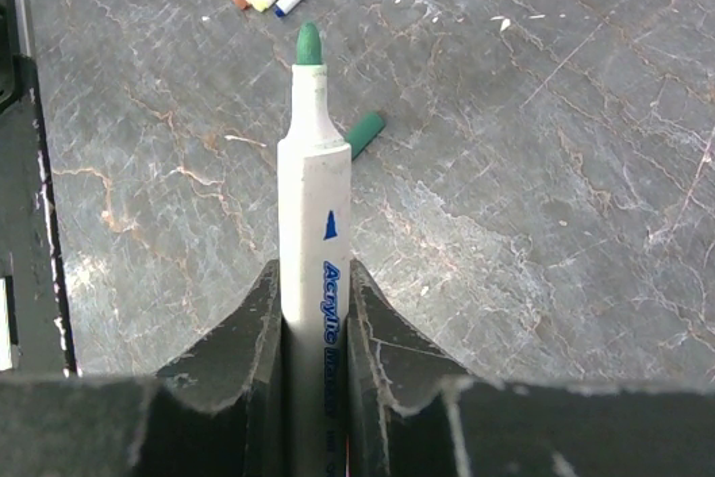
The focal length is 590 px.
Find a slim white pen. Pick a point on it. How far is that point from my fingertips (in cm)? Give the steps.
Where the fingertips would meet: pixel (317, 271), depth ≈ 15.0 cm
Slim white pen: pixel (312, 170), depth ≈ 9.7 cm
Ahead = object depth - fingertip depth = 9.7 - 15.0 = -5.3 cm
Right of the fingertips ≈ 0.0 cm
Down from the fingertips ≈ -2.3 cm
Straight-line distance = √(ahead² + right² + down²) = √((-5.3)² + 0.0² + (-2.3)²) = 5.8 cm
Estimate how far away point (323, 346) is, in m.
0.105
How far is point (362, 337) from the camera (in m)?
0.094
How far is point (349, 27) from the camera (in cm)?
37.6
